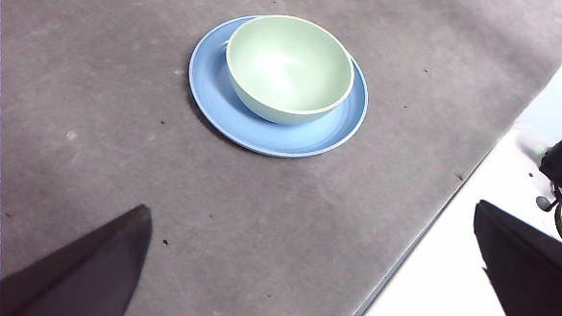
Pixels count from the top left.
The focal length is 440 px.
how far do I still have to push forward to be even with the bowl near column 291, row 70 38.9 cm
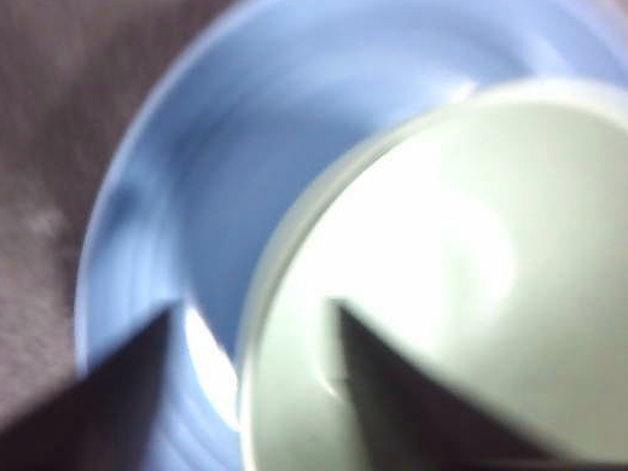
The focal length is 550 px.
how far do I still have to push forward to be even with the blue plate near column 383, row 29 6.6 cm
